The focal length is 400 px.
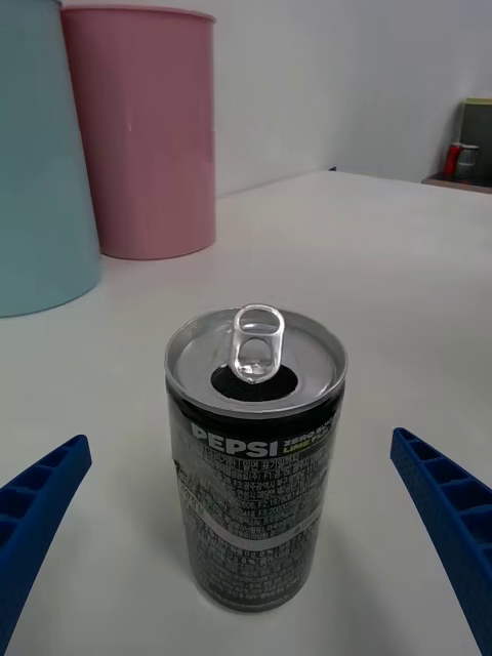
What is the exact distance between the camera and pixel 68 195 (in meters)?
0.337

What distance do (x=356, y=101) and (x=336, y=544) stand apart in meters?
0.945

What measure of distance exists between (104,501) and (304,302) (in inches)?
9.29

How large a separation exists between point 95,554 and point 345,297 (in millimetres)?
286

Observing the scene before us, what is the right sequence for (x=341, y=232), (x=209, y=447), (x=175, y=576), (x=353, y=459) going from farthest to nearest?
(x=341, y=232) → (x=353, y=459) → (x=175, y=576) → (x=209, y=447)

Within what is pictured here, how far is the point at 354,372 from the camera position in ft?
0.904

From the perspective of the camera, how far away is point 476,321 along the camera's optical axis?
1.089 feet

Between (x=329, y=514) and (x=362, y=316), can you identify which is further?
(x=362, y=316)

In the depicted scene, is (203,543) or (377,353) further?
(377,353)

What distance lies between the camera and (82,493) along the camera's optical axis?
0.647 feet

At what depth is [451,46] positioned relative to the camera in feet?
3.738

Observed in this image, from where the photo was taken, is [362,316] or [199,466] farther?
[362,316]

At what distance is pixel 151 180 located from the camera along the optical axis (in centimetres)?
40.5

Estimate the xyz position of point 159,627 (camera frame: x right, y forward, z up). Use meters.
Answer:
(-0.031, 0.146, -0.109)

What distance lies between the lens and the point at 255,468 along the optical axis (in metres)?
0.105

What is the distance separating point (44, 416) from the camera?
0.799 ft

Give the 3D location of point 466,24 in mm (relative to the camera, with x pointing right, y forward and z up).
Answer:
(646, 1161, 888)

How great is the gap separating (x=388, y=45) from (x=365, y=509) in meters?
1.043

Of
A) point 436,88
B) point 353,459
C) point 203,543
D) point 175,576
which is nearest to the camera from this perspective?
point 203,543

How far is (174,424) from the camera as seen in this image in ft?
0.387

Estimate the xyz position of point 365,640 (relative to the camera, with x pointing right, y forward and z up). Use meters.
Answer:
(0.043, 0.140, -0.109)

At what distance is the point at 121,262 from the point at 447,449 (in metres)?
0.363

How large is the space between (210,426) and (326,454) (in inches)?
1.47
